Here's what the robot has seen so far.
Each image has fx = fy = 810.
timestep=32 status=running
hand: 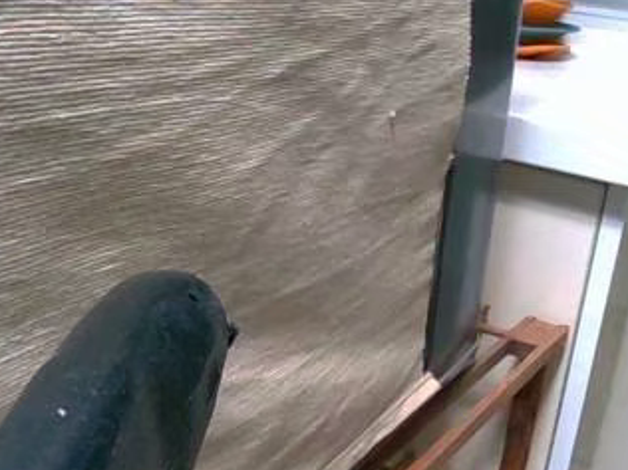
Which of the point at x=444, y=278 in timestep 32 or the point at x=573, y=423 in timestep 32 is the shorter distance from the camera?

the point at x=444, y=278 in timestep 32

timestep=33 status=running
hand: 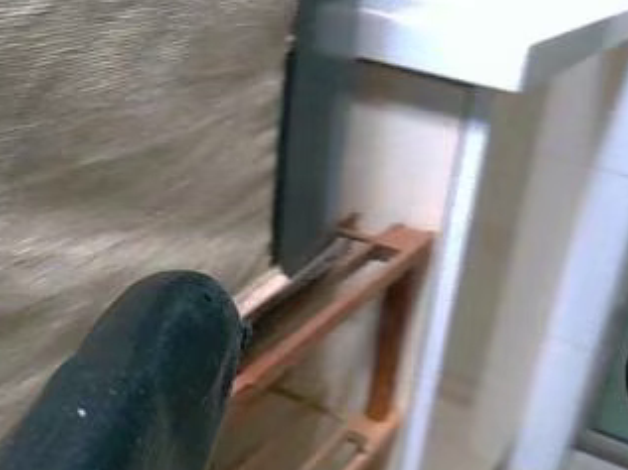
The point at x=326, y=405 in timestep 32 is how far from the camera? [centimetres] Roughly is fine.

approx. 35 cm

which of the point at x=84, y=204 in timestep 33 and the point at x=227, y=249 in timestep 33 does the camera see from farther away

the point at x=227, y=249 in timestep 33

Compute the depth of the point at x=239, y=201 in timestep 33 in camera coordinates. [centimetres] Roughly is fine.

approx. 39 cm

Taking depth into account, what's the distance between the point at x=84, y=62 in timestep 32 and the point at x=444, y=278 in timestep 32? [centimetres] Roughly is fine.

approx. 26 cm

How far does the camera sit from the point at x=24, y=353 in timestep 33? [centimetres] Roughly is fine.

approx. 29 cm

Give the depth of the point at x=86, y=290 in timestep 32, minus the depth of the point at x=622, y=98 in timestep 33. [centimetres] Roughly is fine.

-70 cm

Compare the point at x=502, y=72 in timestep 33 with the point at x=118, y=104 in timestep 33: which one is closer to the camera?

the point at x=118, y=104 in timestep 33

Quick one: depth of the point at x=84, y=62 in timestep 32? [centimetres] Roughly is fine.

approx. 21 cm

